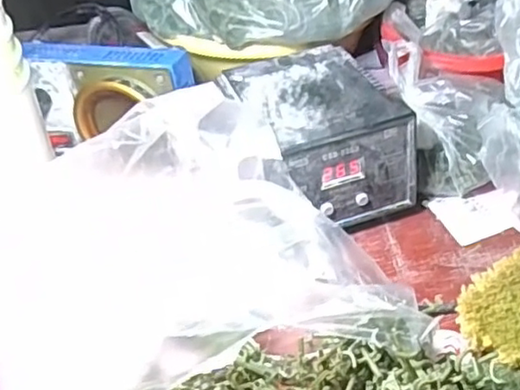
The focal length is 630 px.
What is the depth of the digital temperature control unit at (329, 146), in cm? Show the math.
Edges: (282, 57), (404, 210)
True size ≈ 15.3 cm
Apparent size = √((404 − 282)² + (210 − 57)²) = 196 px
Depth = focal length × true size ÷ apparent size = 630 × 15.3 ÷ 196 = 49.2 cm
